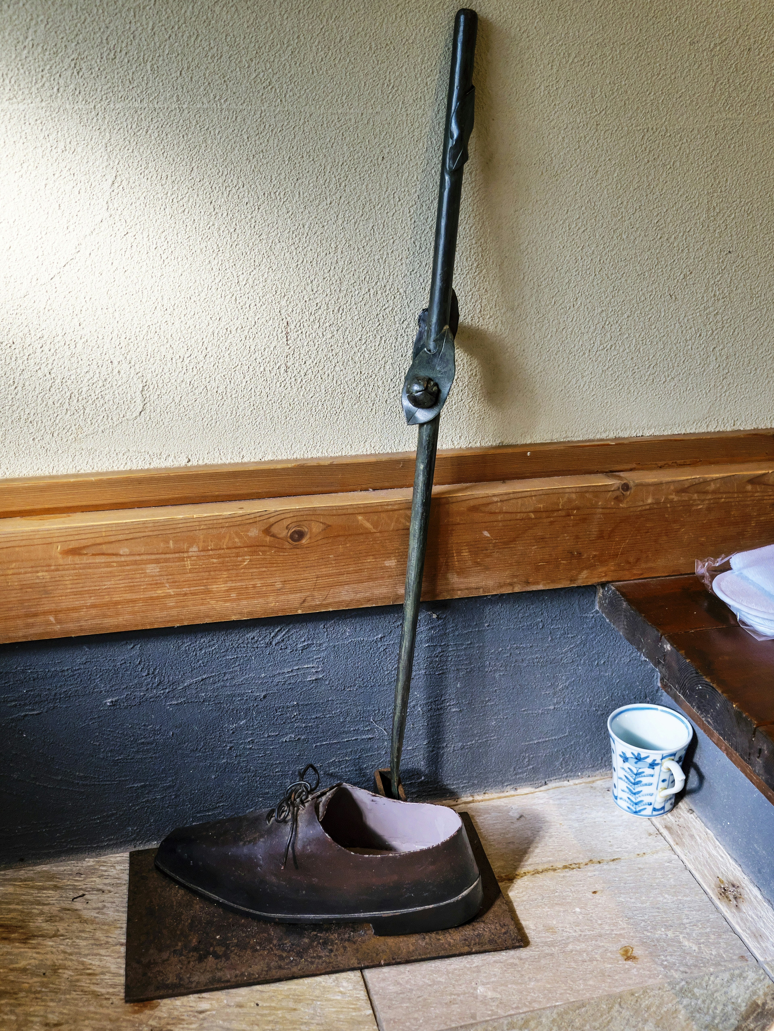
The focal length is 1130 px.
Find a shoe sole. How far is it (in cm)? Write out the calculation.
Position in the image: (375, 920)
Edges: (156, 864), (471, 916)
Size in pixels = sqrt((471 - 156)^2 + (916 - 864)^2) = 319 px
Physical size: about 27.7 cm
Distance from the camera = focal length * physical size / size in pixels = 1130 * 27.7 / 319 = 98.1 cm
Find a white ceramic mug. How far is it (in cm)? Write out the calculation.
Position in the image: (647, 757)
Edges: (645, 815), (649, 705)
Size in pixels = sqrt((649 - 645)^2 + (815 - 705)^2) = 110 px
Physical size: about 11.0 cm
Distance from the camera = focal length * physical size / size in pixels = 1130 * 11.0 / 110 = 113.0 cm
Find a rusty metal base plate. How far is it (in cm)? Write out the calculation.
Position in the image: (276, 952)
Edges: (128, 942), (520, 930)
Size in pixels = sqrt((520 - 128)^2 + (942 - 930)^2) = 392 px
Physical size: about 34.0 cm
Distance from the camera = focal length * physical size / size in pixels = 1130 * 34.0 / 392 = 98.0 cm
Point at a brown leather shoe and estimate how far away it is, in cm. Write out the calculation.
Position in the image: (335, 862)
Edges: (159, 850), (477, 871)
Size in pixels = sqrt((477 - 159)^2 + (871 - 850)^2) = 319 px
Physical size: about 27.7 cm
Distance from the camera = focal length * physical size / size in pixels = 1130 * 27.7 / 319 = 98.1 cm
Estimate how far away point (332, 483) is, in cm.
100.5
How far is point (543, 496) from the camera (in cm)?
102.7
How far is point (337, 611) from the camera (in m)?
1.048
